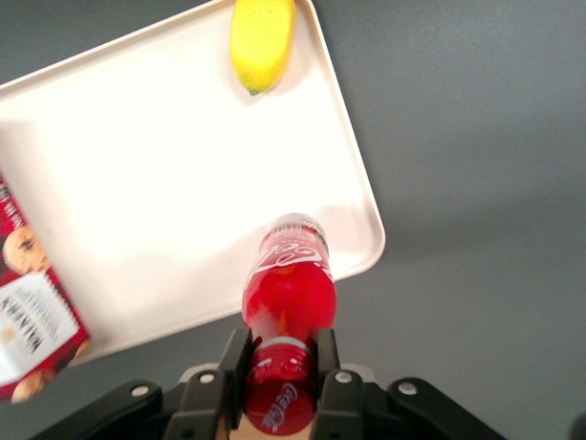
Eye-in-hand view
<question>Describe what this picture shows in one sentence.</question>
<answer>A black gripper holds a red bottle at the edge of a cream-white tray on a grey surface, with a yellow lemon-like item at the top of the tray and a red package with cookies pictured on it at the left.</answer>
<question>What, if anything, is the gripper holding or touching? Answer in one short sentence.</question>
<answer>The gripper is holding a red Coca-Cola bottle between its fingers.</answer>
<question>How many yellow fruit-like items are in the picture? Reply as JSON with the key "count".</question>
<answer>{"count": 1}</answer>
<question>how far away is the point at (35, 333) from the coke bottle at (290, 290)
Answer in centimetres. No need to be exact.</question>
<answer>26 cm</answer>
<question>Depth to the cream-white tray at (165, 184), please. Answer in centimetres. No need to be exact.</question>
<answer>34 cm</answer>
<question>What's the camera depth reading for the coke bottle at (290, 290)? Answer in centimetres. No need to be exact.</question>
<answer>18 cm</answer>
